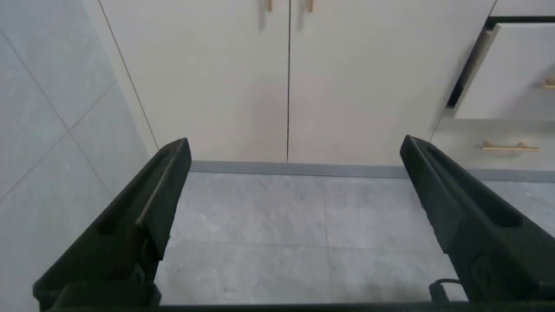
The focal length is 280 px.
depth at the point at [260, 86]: 0.75 meters
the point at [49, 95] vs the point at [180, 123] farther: the point at [180, 123]
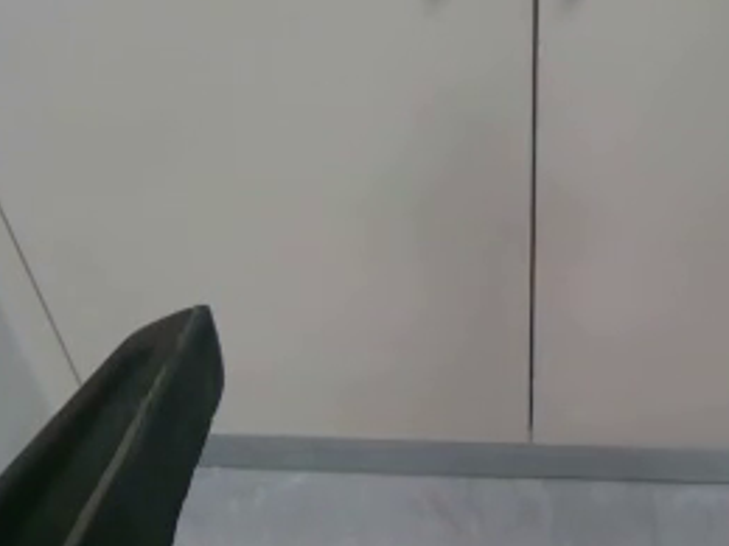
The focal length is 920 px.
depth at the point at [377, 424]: 0.88 meters
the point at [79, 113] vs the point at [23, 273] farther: the point at [23, 273]
